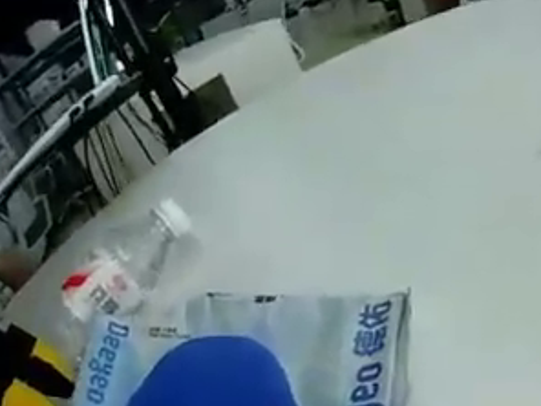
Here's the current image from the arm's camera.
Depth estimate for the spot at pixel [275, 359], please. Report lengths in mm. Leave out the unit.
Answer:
170
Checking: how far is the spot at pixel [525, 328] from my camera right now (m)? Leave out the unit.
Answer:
0.128
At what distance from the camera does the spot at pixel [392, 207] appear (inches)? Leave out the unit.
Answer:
9.2
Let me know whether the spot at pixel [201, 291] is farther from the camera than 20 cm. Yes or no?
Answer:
yes
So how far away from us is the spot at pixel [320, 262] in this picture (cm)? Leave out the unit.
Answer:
22.3
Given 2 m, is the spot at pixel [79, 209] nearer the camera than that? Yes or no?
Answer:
no
